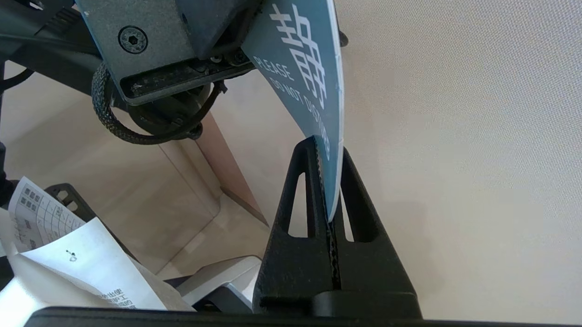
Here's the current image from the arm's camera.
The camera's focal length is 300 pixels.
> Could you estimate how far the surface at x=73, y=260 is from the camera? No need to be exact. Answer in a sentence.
The camera sees the surface at x=73, y=260 at a depth of 8 in.
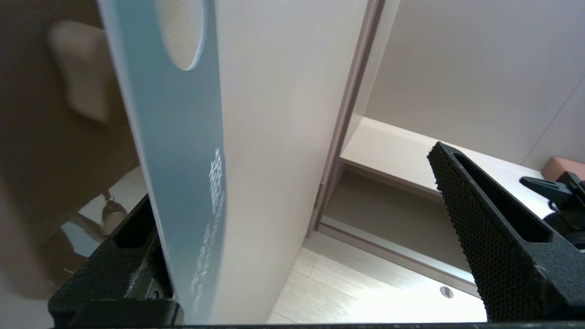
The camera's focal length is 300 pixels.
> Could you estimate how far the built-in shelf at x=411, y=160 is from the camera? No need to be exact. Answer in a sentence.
The camera sees the built-in shelf at x=411, y=160 at a depth of 45 in.
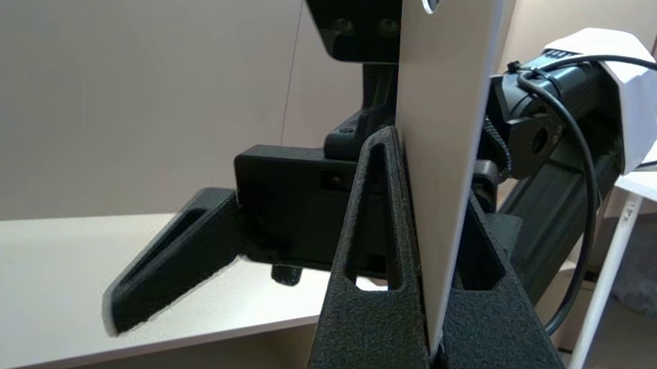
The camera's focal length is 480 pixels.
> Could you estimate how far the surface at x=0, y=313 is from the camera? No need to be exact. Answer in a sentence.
The camera sees the surface at x=0, y=313 at a depth of 29 in.
